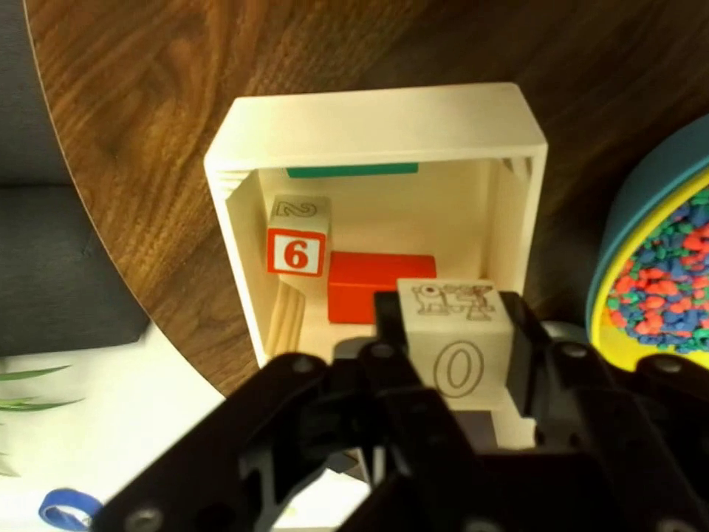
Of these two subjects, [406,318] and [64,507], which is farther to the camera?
[64,507]

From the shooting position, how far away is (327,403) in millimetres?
117

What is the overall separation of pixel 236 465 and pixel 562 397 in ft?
0.210

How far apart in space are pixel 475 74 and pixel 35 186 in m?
1.053

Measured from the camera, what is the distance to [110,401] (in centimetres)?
104.3

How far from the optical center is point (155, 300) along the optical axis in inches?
13.61

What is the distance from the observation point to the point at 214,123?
0.880ft

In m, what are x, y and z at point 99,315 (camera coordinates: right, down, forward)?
(-0.498, 0.097, 1.048)

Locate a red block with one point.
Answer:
(371, 284)

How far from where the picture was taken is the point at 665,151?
251 millimetres

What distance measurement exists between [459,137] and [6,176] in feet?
3.615

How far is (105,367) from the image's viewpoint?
1.086 metres

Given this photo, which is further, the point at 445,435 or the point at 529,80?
the point at 529,80

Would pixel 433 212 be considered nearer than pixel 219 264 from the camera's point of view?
Yes

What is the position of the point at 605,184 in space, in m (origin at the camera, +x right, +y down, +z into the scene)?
(0.130, -0.042, 0.283)

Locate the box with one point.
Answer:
(379,125)

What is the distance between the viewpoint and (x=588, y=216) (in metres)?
0.296

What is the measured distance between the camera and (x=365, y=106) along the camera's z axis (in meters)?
0.243

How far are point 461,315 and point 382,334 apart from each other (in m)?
0.028

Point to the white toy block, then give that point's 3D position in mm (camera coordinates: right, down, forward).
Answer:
(456, 333), at (28, 18, 147)
